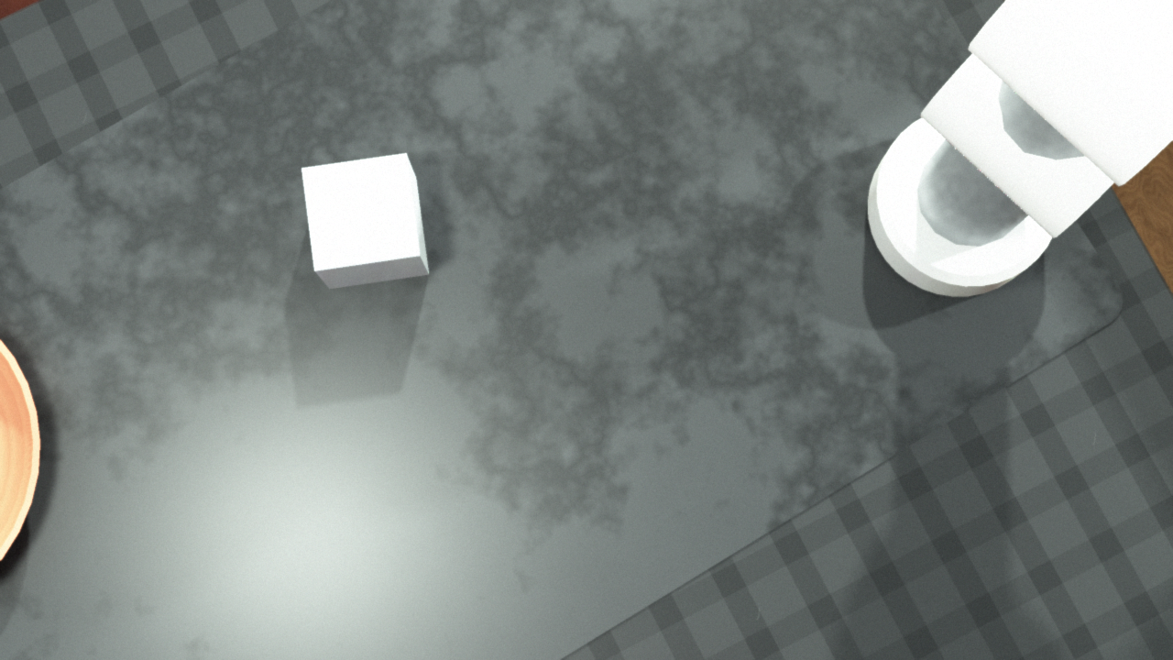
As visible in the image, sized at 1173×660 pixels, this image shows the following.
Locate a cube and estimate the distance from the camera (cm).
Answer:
(365, 221), 77.0 cm

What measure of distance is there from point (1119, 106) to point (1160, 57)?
1.9 centimetres

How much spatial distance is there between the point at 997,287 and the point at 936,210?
0.216 ft

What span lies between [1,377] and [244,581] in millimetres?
141

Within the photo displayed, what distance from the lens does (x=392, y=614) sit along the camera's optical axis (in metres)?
0.790

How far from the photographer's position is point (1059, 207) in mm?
635

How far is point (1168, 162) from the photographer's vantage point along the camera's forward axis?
1.154 meters

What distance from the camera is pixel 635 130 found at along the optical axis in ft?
2.701

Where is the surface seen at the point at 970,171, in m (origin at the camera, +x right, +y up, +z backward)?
(0.150, 0.062, -0.692)

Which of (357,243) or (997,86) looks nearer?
(997,86)

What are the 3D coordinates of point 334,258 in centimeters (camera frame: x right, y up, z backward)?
(-10.9, 3.1, -76.7)

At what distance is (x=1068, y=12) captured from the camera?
0.551 m

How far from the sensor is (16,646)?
788mm

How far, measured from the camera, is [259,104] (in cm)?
82.5

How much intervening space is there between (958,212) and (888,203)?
5.1 cm

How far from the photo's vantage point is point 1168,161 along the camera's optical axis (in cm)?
115.4

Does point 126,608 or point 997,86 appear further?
point 126,608

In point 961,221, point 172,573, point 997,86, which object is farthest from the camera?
point 172,573
